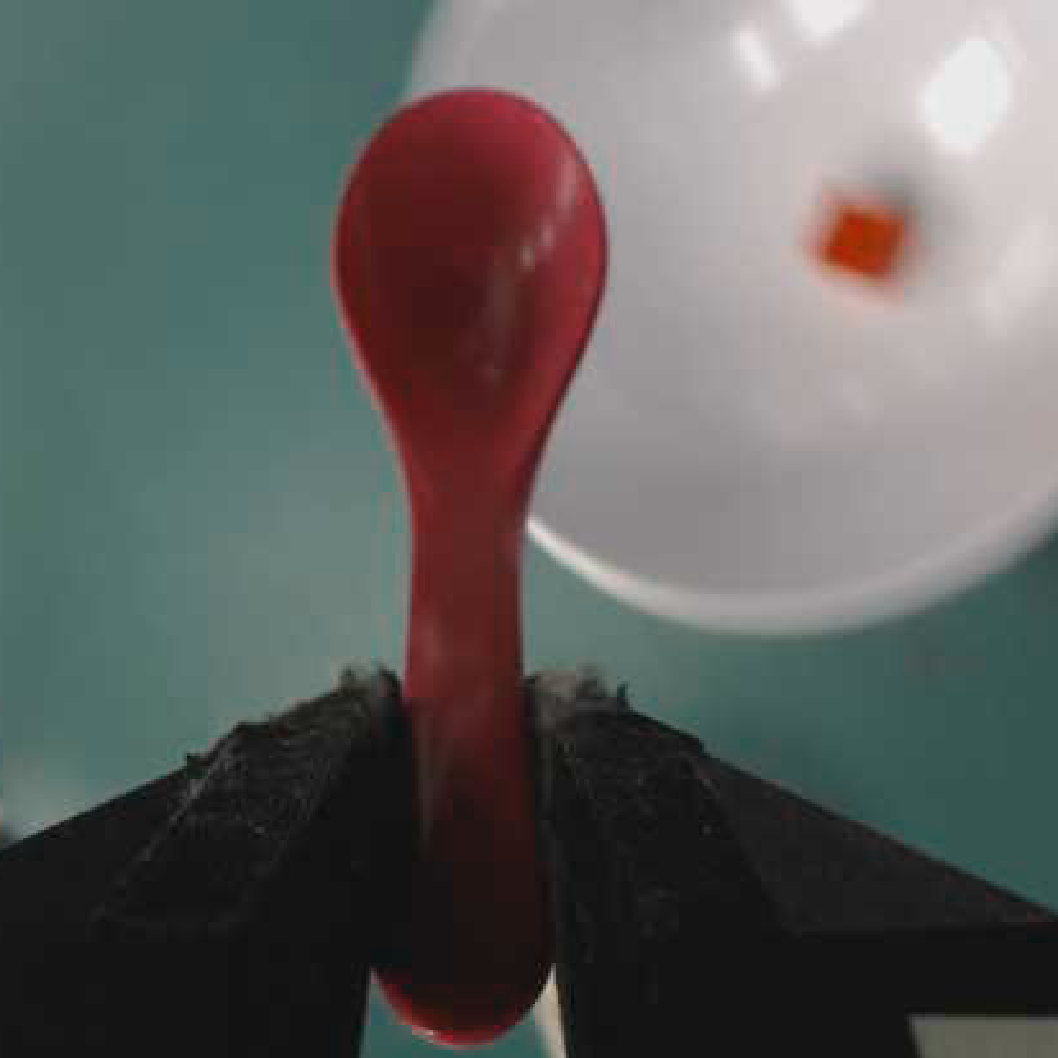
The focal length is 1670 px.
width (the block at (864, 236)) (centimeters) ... 1.5
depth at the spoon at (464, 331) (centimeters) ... 16.8
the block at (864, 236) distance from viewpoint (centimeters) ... 30.5
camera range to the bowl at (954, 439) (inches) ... 11.4
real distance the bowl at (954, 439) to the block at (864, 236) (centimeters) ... 4.4
